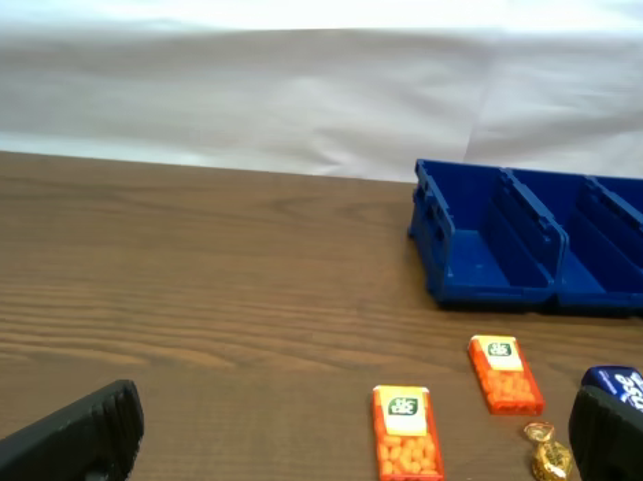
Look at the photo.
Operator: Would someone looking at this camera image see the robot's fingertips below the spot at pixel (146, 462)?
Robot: no
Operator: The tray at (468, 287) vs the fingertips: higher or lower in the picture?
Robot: higher
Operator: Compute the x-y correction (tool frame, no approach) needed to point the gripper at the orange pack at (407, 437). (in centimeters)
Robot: 2.9 cm right / 15.1 cm down
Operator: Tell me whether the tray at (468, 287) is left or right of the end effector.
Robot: right
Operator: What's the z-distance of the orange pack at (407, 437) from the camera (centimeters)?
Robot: 27.2 cm
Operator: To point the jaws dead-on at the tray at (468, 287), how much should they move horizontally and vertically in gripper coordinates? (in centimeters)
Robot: 8.6 cm right / 12.5 cm down
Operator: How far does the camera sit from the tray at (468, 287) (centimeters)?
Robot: 37.8 cm
